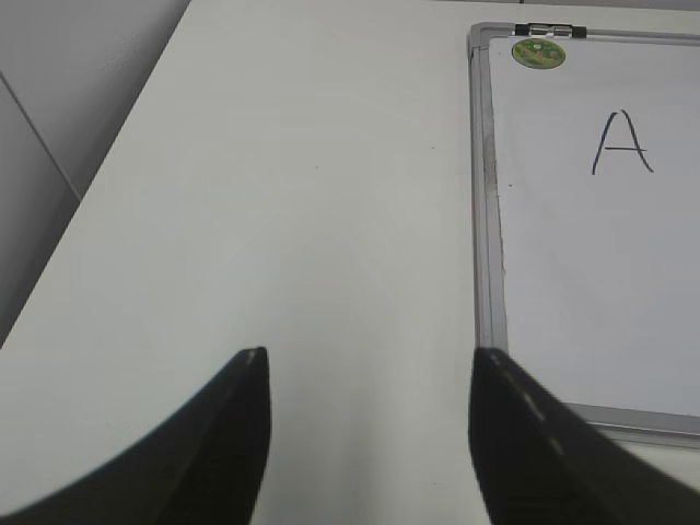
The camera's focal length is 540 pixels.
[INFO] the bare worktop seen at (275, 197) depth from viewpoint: 45.8 cm
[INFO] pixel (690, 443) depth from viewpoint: 32.8 cm
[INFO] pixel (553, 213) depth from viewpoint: 44.0 cm
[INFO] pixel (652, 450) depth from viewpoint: 32.8 cm
